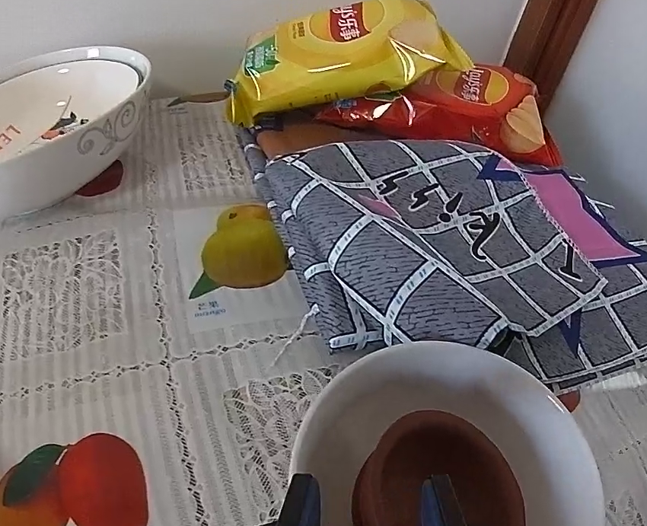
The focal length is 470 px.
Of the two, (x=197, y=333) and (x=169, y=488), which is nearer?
(x=169, y=488)

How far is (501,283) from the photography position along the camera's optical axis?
0.821 feet

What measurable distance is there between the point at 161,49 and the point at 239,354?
0.333 meters

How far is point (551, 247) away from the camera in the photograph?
0.285 meters

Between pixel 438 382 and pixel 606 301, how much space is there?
0.166 m

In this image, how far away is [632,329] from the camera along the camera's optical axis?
25.0 centimetres

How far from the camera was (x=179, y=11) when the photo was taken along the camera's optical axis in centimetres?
38.7

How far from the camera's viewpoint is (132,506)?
170 mm

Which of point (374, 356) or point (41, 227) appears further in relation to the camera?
point (41, 227)

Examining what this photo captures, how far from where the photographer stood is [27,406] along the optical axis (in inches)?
7.60

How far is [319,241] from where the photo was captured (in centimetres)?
23.8

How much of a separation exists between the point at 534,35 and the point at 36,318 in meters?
0.574

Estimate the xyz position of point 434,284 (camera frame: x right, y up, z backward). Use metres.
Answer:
(0.047, -0.009, -0.199)

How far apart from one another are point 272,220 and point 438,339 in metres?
0.146

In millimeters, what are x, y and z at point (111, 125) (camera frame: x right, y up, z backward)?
(-132, 92, -266)

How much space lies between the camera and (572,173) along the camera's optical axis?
369 millimetres

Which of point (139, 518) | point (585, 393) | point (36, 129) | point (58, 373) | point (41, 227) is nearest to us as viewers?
point (139, 518)

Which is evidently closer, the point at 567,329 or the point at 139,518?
the point at 139,518

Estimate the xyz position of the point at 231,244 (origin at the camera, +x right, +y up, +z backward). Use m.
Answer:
(-0.055, 0.012, -0.281)

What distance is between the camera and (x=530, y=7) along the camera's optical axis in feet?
1.562

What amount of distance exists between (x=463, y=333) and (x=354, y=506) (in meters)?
0.081

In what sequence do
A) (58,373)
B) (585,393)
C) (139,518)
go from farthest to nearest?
(585,393)
(58,373)
(139,518)

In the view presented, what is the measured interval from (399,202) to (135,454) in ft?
0.654
